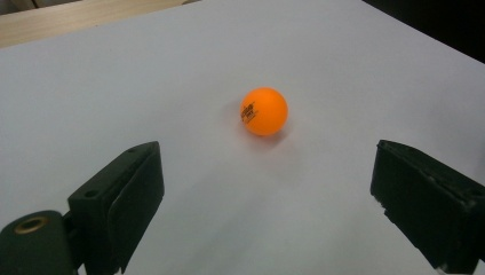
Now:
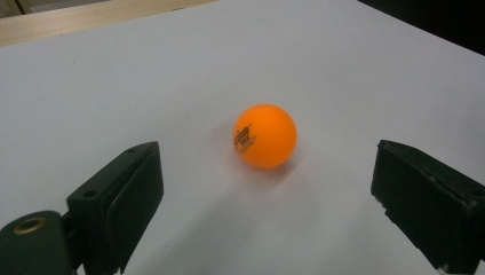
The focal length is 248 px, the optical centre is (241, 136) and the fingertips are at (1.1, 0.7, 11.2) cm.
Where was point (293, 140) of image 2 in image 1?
[285, 115]
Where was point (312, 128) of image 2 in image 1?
[302, 108]
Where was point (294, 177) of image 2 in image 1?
[286, 142]
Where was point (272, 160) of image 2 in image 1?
[269, 130]
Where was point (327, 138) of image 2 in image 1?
[313, 115]
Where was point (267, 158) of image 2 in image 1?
[265, 128]
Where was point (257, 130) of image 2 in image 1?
[258, 107]
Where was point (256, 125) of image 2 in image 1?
[258, 103]
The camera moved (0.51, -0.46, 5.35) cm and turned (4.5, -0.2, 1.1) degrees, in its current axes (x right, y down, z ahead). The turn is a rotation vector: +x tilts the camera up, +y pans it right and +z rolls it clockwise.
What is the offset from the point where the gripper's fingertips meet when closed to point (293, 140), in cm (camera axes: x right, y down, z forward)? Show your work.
In image 1: (285, 115)
Lens distortion: small
With the camera's turn undone = (285, 115) rotated by (-4.5, 0.2, -1.1) degrees = (286, 134)
Parallax in x = 286 − 293 = -7 px, too small to triangulate
Depth ≈ 14.6 cm
Right of the camera = (x − centre x) × depth ÷ focal length = (293 − 241) × 14.6 ÷ 248 = 3.1 cm
Down from the camera = (y − centre y) × depth ÷ focal length = (140 − 136) × 14.6 ÷ 248 = 0.2 cm
Offset = (right, down, depth) − fingertips = (3.1, 0.2, 14.6) − (1.1, 0.7, 11.2) = (2.0, -0.5, 3.4) cm
Would closing now pinch that exact spot? no
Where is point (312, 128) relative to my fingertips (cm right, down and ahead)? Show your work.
In image 1: (302, 108)
Lens distortion: small
With the camera's turn undone = (302, 108) rotated by (-4.5, 0.2, -1.1) degrees = (302, 126)
Parallax in x = 302 − 312 = -10 px
Pixels from centre = 302 − 241 = 61 px
Depth = (focal length × move right − pixels from centre × move ahead) ÷ parallax = (248 × 0.51 − 61 × 5.35) ÷ (-10) = (126.48 − 326.35) ÷ (-10) = -199.87 ÷ (-10) = 20.0 cm
Right of the camera = (x − centre x) × depth ÷ focal length = (312 − 241) × 20.0 ÷ 248 = 5.7 cm
Down from the camera = (y − centre y) × depth ÷ focal length = (128 − 136) × 20.0 ÷ 248 = -0.6 cm
Offset = (right, down, depth) − fingertips = (5.7, -0.6, 20.0) − (1.1, 0.7, 11.2) = (4.6, -1.3, 8.8) cm
Would closing now pinch that exact spot? no
